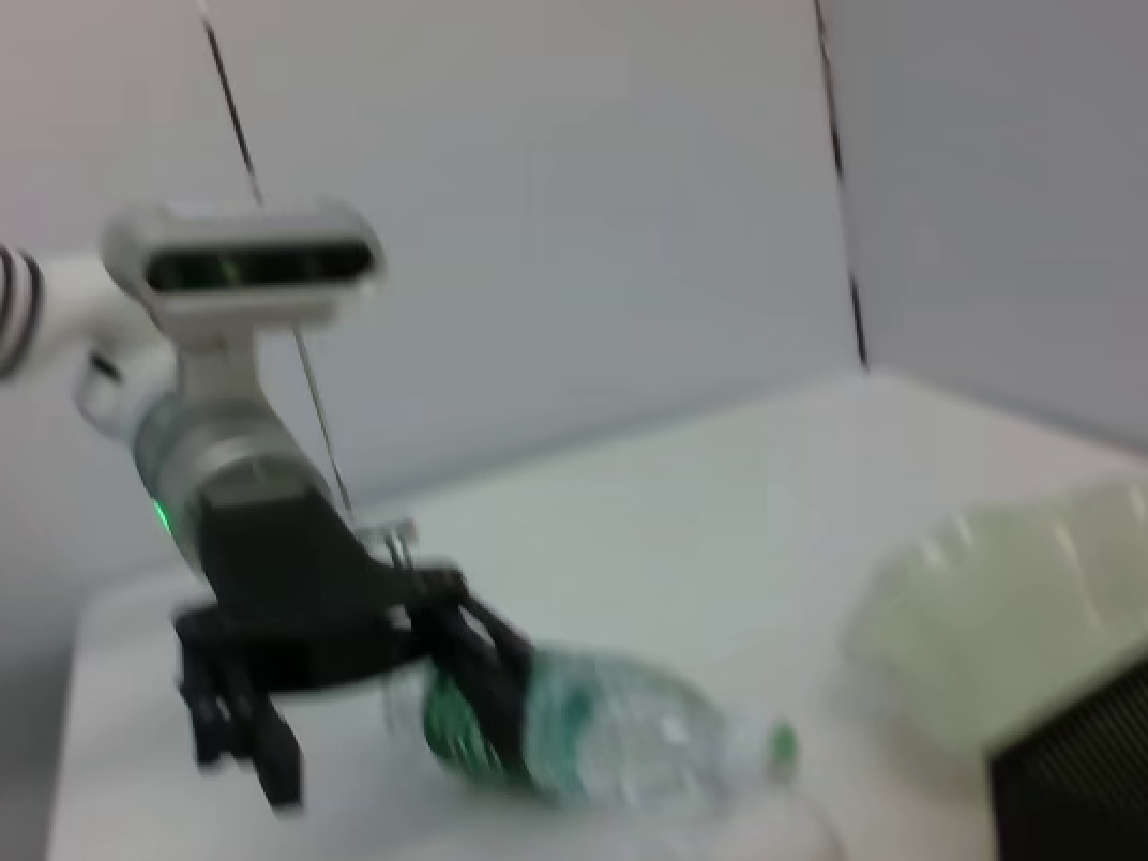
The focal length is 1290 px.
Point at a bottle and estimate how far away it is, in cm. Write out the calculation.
Pixel: (624, 735)
Edge pixels: (583, 800), (599, 653)
Size in the image = √((599 - 583)² + (800 - 653)²) = 148 px
Actual size ≈ 5.8 cm
Depth = focal length · actual size / size in the image = 1290 · 5.8 / 148 = 50.6 cm
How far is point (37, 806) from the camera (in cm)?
94.2
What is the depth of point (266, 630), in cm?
41.5
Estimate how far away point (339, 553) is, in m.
0.44
